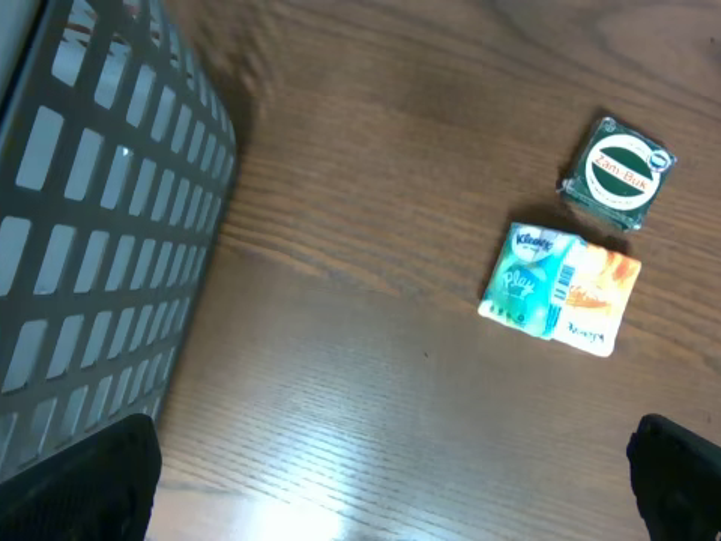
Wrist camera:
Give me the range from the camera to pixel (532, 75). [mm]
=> 379 millimeters
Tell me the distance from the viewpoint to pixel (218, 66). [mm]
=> 400 millimeters
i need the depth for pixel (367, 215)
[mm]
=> 385 millimeters
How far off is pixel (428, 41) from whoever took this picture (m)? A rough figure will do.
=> 0.39 meters
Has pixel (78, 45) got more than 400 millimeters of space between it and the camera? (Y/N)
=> N
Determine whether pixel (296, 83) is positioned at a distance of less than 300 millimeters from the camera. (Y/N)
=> N
